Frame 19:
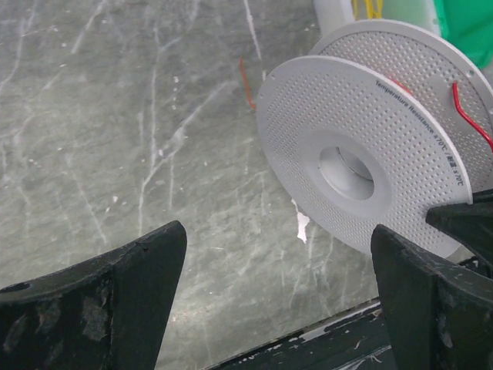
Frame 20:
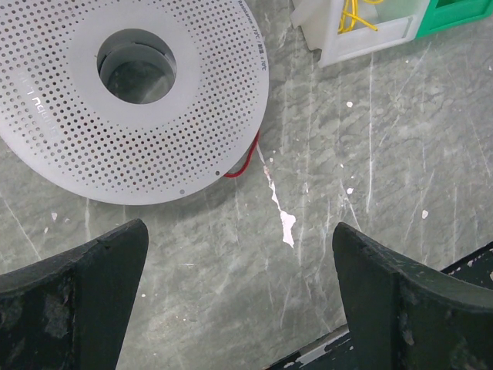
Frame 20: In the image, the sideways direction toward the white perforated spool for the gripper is left.
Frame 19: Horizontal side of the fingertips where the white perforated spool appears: right
